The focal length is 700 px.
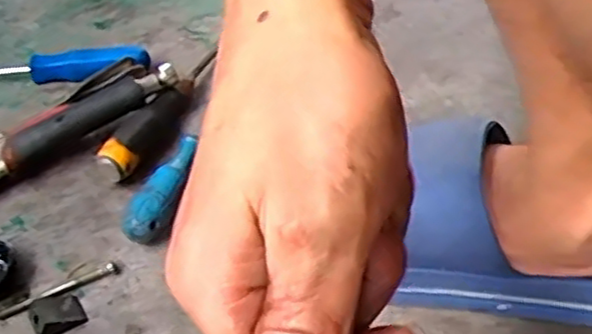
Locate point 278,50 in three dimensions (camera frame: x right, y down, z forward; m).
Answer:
(-0.005, -0.032, 0.190)

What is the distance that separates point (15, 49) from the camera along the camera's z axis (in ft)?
2.050

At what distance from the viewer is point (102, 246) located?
0.466m

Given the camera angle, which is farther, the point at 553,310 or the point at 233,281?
the point at 553,310

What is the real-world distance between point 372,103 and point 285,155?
27 mm

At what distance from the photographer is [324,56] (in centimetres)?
18.7

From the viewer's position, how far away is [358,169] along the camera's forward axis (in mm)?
172

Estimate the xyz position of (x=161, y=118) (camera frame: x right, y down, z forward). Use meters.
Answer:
(-0.103, -0.037, 0.530)

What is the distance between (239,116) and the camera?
18.7 centimetres

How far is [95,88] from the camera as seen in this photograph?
54.8cm

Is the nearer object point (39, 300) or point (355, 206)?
point (355, 206)

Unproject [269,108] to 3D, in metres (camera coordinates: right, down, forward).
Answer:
(-0.007, -0.015, 0.183)

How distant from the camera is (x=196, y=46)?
62.8 cm

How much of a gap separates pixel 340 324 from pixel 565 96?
0.181m

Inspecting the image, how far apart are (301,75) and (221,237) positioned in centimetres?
4.8

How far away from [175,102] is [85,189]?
9.8 centimetres

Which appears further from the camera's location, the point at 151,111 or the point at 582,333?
the point at 151,111

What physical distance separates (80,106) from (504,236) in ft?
1.027

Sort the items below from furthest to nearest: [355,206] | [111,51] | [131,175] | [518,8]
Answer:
1. [111,51]
2. [131,175]
3. [518,8]
4. [355,206]

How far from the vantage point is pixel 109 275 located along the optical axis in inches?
17.67

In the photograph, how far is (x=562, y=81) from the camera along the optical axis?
296 millimetres

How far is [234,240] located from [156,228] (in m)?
0.293

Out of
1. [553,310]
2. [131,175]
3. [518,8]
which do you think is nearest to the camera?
[518,8]
